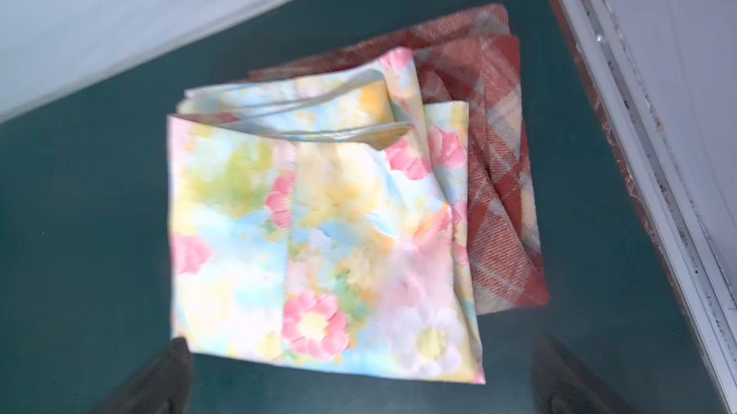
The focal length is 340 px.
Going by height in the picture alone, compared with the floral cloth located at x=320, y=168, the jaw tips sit lower.
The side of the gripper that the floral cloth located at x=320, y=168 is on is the left.
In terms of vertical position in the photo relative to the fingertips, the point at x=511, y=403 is further down.
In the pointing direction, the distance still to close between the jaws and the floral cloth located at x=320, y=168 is 16.4 cm.
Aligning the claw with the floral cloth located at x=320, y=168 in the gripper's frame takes 2.4 cm to the left and 3.0 cm down.
